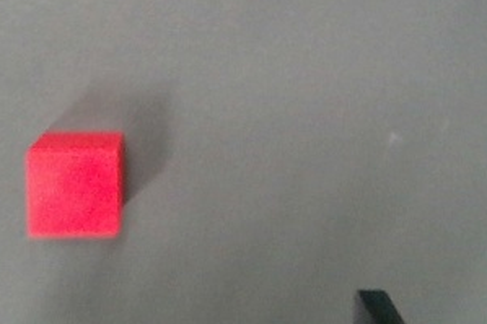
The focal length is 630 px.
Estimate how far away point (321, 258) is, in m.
0.287
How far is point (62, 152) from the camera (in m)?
0.236
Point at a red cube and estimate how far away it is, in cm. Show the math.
Location: (72, 166)
Edges: (26, 184), (121, 184)
Apparent span = 121 - 26 = 95 px
Actual span: about 3.5 cm
Distance from the camera = focal length * actual span / apparent span = 630 * 3.5 / 95 = 23.2 cm
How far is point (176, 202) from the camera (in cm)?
28.0
